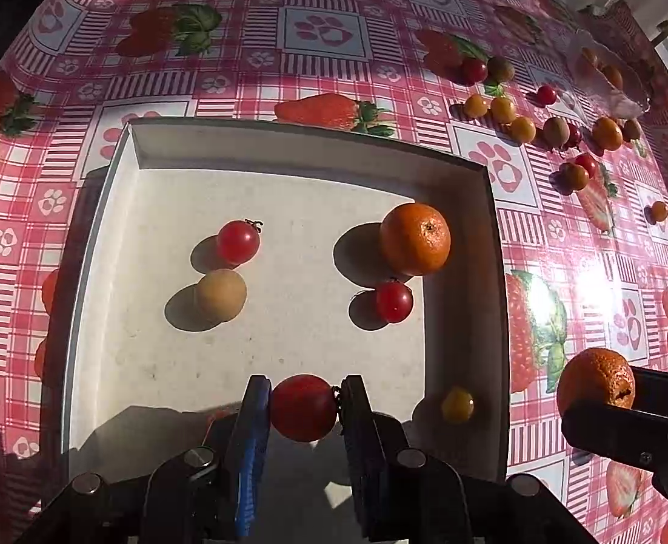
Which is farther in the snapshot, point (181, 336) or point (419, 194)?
point (419, 194)

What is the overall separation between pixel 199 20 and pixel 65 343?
0.891 feet

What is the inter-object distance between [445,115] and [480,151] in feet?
0.13

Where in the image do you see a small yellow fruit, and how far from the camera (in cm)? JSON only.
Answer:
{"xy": [458, 405], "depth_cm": 17.8}

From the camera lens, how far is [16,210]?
17.0 cm

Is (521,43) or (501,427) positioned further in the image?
(521,43)

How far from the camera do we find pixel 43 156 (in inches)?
7.34

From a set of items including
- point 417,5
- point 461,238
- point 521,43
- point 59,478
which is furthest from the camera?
point 521,43

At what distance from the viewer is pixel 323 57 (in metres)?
0.26

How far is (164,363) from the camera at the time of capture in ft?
0.56

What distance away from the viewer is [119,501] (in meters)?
0.06

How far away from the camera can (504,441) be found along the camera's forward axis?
0.16m

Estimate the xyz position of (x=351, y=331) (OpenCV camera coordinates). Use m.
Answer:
(0.010, 0.031, 0.196)

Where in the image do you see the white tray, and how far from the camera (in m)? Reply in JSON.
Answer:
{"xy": [479, 252], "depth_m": 0.208}

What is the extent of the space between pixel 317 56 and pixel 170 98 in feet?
0.38

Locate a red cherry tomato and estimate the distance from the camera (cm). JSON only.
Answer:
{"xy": [303, 408], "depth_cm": 11.0}

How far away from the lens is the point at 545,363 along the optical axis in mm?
219

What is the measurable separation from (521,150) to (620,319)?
0.541ft

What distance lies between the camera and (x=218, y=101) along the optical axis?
0.750 feet

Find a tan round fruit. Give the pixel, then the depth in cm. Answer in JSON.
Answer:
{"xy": [220, 296], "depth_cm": 16.5}

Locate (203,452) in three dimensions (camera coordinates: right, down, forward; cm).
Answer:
(-3.1, 4.3, 7.8)
